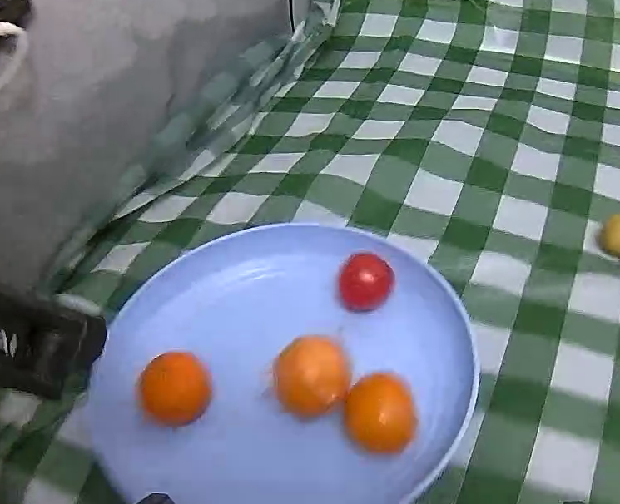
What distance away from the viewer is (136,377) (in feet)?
1.065

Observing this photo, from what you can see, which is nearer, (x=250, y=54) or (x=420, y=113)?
(x=420, y=113)

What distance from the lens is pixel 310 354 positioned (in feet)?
0.957

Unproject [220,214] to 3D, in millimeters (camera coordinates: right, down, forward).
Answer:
(-59, -26, 415)

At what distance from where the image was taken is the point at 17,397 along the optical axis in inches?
13.24

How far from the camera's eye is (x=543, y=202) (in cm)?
40.4

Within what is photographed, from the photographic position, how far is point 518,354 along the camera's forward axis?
0.319 m

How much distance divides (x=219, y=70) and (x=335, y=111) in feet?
0.335

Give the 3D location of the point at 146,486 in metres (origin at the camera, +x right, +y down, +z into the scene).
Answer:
(-0.081, 0.111, 0.279)

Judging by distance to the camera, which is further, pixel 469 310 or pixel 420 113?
pixel 420 113

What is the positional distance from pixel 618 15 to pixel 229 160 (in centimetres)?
37.7

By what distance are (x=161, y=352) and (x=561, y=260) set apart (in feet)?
0.807

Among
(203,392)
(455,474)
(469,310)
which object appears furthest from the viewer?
(469,310)

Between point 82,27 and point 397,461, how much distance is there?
13.43 inches

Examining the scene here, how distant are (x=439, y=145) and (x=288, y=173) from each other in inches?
4.28

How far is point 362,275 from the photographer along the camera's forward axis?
1.099 ft

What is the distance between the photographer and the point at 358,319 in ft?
1.114

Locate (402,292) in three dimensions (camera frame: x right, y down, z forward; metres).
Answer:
(0.051, 0.022, 0.341)

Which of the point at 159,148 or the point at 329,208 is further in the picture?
the point at 159,148

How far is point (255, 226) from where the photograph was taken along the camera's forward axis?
0.396 m

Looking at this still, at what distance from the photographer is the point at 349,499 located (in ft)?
0.869

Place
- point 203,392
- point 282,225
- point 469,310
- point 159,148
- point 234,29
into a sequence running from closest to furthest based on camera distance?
point 203,392 → point 469,310 → point 282,225 → point 159,148 → point 234,29

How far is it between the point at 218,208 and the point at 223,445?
0.578ft
